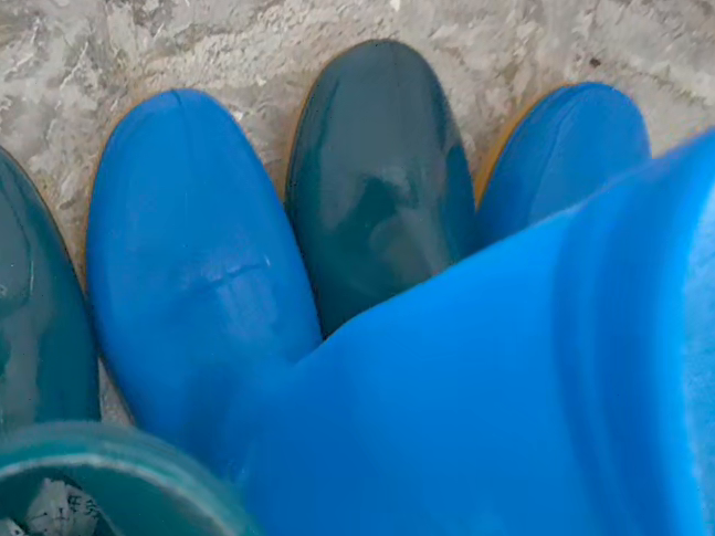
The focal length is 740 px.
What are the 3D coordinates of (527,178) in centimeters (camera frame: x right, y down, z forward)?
(7.0, -3.3, 37.5)

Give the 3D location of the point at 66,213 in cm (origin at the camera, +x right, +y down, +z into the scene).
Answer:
(-12.7, -2.3, 31.3)

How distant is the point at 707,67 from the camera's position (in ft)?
1.528

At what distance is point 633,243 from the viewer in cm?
9.1

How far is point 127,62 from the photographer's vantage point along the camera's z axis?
33.5cm

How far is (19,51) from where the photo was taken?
0.316 m

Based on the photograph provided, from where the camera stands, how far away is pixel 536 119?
1.259 feet

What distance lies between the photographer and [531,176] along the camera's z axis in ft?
1.231

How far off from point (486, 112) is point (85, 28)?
0.196 meters

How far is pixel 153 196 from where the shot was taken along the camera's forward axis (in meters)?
0.294

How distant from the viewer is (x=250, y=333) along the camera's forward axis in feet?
0.958

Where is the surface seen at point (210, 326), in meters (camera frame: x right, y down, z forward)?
(-0.058, 0.021, 0.289)

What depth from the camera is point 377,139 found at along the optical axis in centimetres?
32.6
